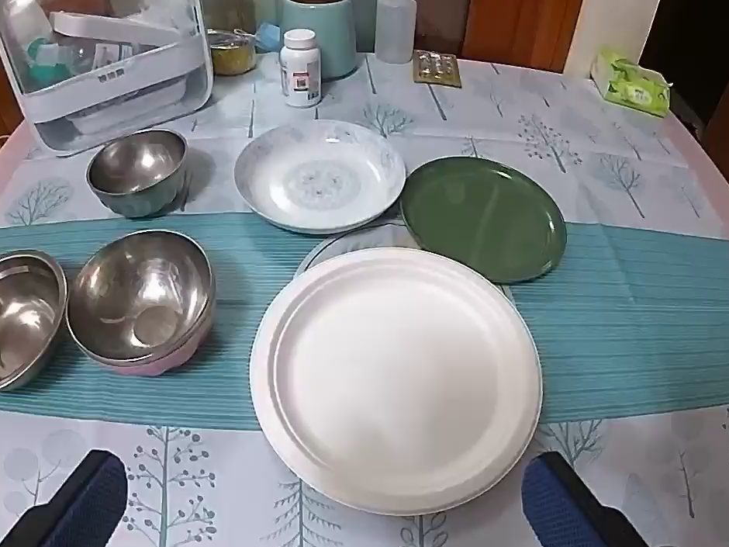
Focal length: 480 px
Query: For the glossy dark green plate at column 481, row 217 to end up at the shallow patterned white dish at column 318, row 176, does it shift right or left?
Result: left
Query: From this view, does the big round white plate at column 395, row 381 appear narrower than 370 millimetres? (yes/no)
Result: Yes
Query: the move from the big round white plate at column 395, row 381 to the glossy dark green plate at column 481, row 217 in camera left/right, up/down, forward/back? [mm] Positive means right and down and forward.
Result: (+107, -155, +92)
